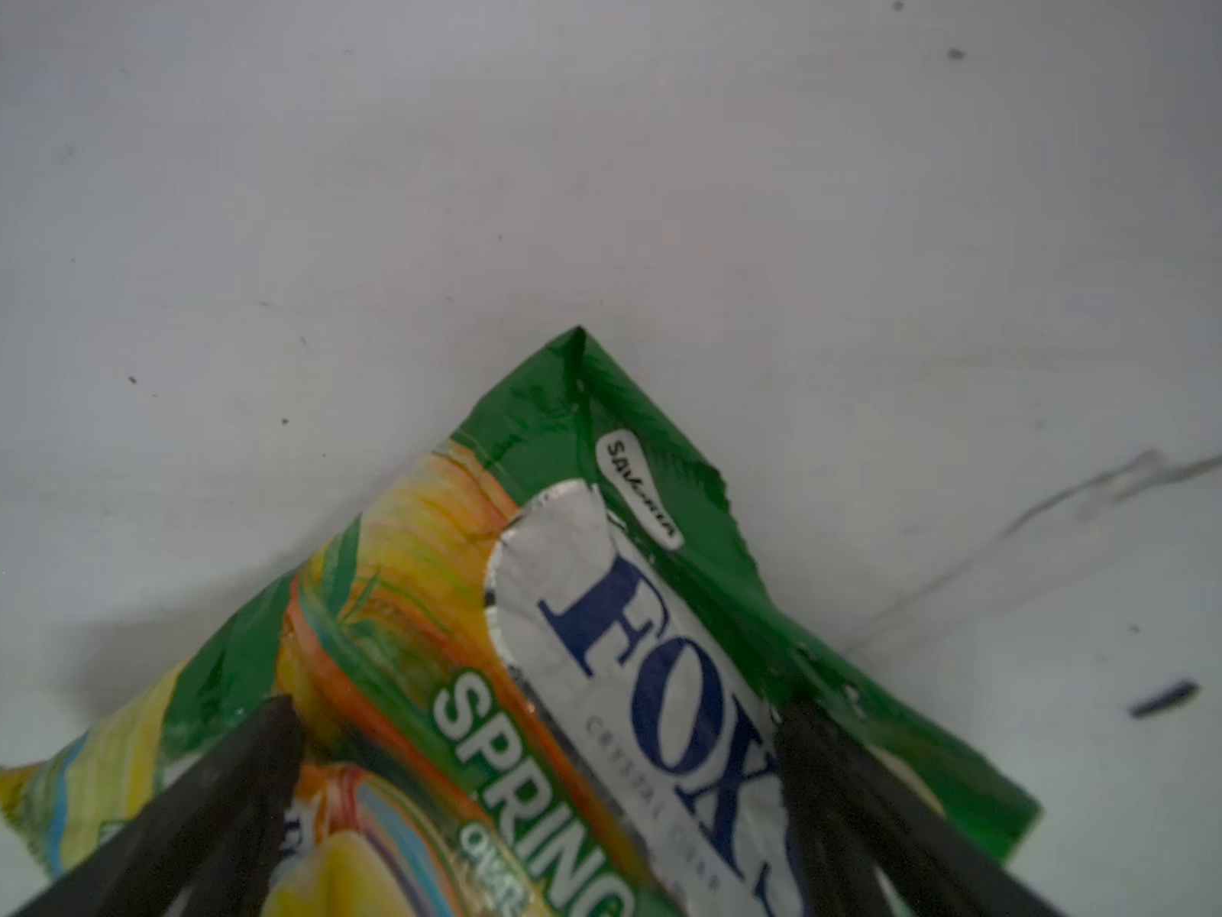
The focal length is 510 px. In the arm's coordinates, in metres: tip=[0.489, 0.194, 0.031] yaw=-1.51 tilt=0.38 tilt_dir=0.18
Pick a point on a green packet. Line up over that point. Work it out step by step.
Green packet: at (534, 654)
Where the gripper would land: (538, 731)
Offset right in the image ≈ -0.001 m
Offset up in the image ≈ 0.022 m
Image right, in the arm's axes = (cos(yaw), sin(yaw)) = (cos(-1.51), sin(-1.51)) = (0.061, -0.998)
Image up, in the arm's axes = (-sin(yaw), cos(yaw)) = (0.998, 0.061)
Move = offset right × image right + offset up × image up = -0.001 × (0.061, -0.998) + 0.022 × (0.998, 0.061) = (0.022, 0.002) m
Goal = tip + move = (0.489, 0.194) + (0.022, 0.002) = (0.511, 0.196) m
Length of the move = √(0.022² + 0.002²) = 0.022 m
Lined up before the move (within 0.02 m)? 0.022 ≥ 0.02, so no
